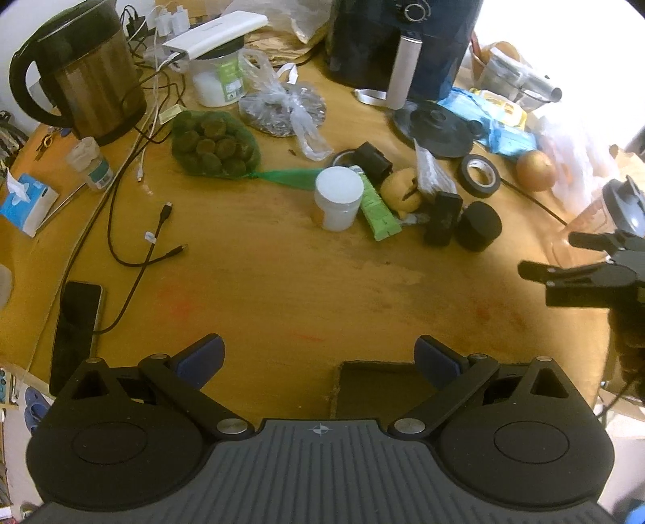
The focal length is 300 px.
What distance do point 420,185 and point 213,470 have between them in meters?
0.34

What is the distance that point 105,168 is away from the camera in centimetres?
34.7

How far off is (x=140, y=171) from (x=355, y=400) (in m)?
0.42

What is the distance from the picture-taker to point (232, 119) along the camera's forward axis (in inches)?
14.93

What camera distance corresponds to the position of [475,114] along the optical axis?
18.28 inches

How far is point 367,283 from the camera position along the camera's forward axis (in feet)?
1.14

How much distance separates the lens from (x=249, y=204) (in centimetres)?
37.4

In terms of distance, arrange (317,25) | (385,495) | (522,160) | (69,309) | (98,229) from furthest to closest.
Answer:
1. (317,25)
2. (522,160)
3. (98,229)
4. (69,309)
5. (385,495)

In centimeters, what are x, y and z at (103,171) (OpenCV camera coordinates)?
(-32.2, -14.6, 34.6)

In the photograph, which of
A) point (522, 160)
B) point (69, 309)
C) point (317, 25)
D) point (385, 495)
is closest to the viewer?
point (385, 495)

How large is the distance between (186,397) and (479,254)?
1.320 ft

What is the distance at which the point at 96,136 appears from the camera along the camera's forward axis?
1.266 feet

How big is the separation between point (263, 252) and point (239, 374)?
142 mm

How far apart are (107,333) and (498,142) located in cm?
67.4

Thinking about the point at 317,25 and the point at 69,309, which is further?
the point at 317,25

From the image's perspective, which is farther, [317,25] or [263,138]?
[317,25]

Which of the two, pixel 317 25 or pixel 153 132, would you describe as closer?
pixel 153 132

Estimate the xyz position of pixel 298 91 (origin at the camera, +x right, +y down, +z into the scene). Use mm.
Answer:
(-32, -279, 414)

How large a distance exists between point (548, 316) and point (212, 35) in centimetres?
65.2

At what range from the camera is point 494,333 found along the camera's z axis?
333mm

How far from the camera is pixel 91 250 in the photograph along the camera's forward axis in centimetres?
33.0

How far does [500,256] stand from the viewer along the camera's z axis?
37.8 centimetres

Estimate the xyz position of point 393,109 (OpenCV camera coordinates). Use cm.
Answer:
(13.3, -28.5, 47.2)
